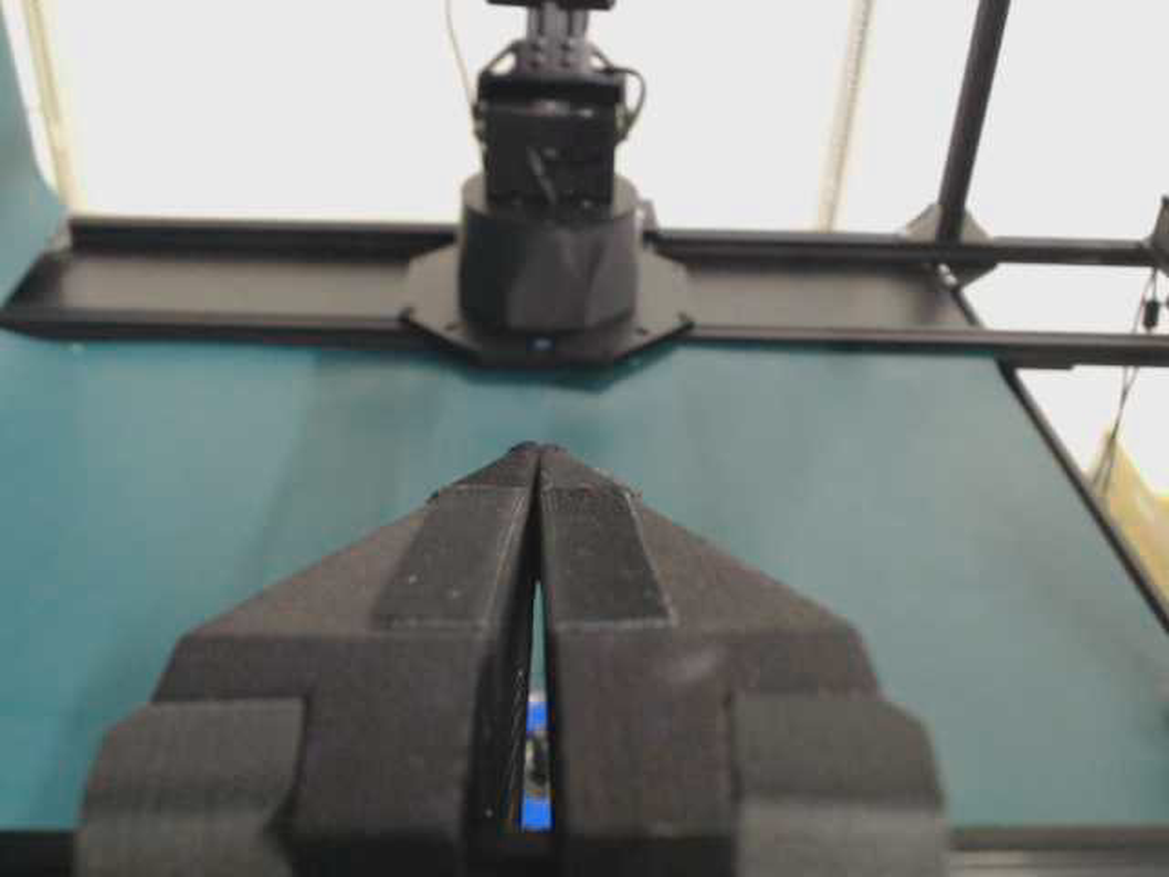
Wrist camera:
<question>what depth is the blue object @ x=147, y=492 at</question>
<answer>25.2 inches</answer>
